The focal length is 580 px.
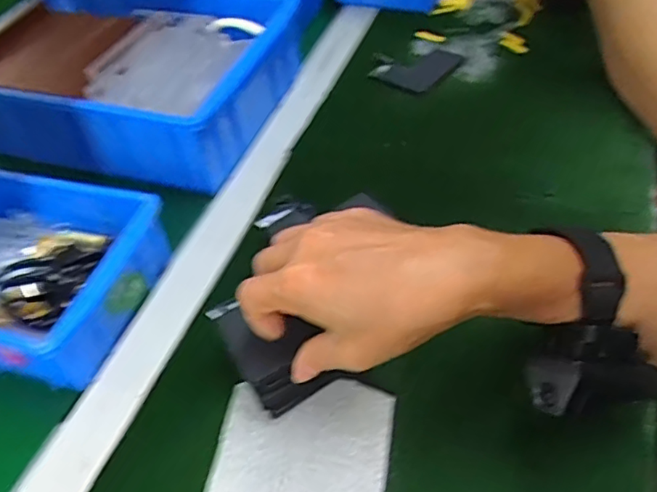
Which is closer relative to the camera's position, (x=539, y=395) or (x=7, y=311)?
(x=539, y=395)

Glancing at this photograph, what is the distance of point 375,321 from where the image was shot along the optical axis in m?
0.277

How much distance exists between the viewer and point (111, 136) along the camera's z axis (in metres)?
0.470

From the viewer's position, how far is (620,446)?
31.9 cm

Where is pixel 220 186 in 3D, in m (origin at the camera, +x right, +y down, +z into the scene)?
(-0.094, -0.051, 0.501)

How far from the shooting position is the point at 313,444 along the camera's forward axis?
0.340 meters

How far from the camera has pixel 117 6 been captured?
0.599m

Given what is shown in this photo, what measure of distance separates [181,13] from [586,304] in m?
0.470

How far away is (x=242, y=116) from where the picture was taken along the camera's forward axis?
500 mm

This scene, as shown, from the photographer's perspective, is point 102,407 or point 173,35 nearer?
point 102,407

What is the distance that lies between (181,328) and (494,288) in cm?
22.5

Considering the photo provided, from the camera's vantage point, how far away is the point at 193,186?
48.5 centimetres

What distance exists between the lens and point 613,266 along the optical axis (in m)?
0.298

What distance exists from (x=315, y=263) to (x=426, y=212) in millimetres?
230

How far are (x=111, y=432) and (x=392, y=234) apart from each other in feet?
0.715

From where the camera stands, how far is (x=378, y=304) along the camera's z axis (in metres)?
0.275

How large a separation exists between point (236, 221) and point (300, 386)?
0.174 metres

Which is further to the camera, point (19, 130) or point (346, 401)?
point (19, 130)

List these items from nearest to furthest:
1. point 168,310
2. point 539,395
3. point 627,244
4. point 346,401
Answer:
point 539,395, point 627,244, point 346,401, point 168,310

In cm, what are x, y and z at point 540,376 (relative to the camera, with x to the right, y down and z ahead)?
(10.7, 6.6, 29.2)

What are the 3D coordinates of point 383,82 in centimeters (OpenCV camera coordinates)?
(5.5, -16.4, 58.1)

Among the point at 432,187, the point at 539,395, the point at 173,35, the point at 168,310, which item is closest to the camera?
the point at 539,395

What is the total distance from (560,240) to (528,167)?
0.200 meters
